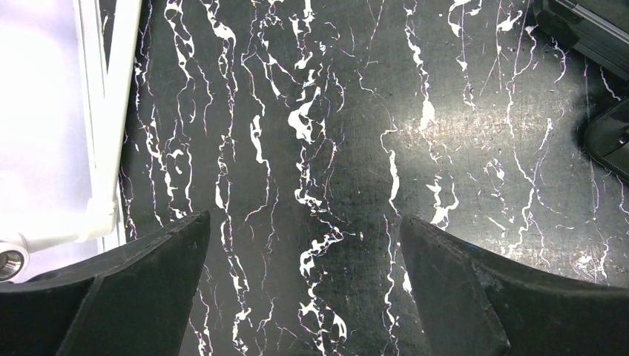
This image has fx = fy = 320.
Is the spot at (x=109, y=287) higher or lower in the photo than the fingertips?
lower
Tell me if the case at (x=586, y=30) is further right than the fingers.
yes
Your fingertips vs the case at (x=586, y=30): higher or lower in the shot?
lower
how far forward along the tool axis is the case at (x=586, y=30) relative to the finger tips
14.9 centimetres
